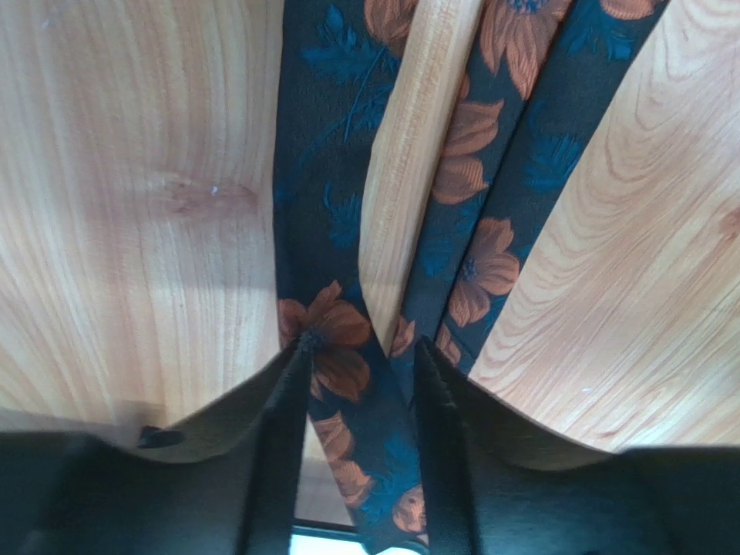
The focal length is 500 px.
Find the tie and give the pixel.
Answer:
(322, 174)

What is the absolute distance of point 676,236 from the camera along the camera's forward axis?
16.6 centimetres

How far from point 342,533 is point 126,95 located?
0.641 feet

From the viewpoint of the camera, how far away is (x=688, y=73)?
0.425ft

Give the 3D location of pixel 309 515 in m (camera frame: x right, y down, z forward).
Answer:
(-0.033, 0.128, 0.266)

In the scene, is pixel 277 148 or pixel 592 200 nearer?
pixel 277 148

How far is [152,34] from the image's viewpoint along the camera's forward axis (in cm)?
11.3

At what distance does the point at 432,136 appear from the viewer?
0.445 ft

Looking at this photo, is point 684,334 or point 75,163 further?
point 684,334

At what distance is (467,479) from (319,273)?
0.095 metres

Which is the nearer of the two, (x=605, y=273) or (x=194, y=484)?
(x=194, y=484)

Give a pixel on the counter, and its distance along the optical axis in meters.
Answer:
(40,174), 0.134 meters

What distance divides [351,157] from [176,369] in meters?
0.112

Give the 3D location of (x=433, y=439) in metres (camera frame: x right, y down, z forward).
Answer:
(0.013, 0.034, 0.105)

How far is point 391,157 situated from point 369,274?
0.142 feet

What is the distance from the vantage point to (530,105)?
13.1 cm

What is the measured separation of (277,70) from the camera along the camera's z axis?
0.397ft

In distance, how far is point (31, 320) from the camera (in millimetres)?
169

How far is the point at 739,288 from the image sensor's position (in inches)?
7.32
